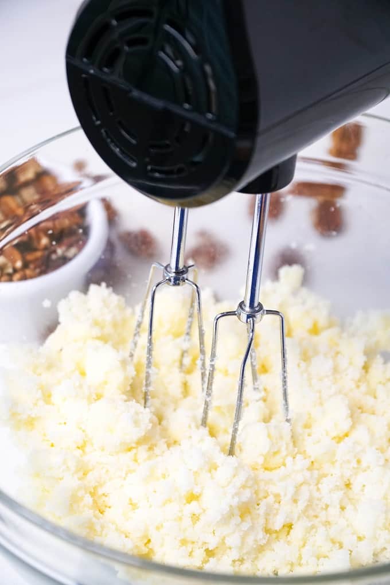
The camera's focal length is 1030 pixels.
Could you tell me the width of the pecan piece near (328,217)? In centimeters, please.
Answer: It measures about 1.8 cm.
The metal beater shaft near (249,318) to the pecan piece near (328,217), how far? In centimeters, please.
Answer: They're about 16.7 cm apart.
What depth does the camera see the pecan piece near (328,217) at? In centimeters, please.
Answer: It's about 64.0 cm away.
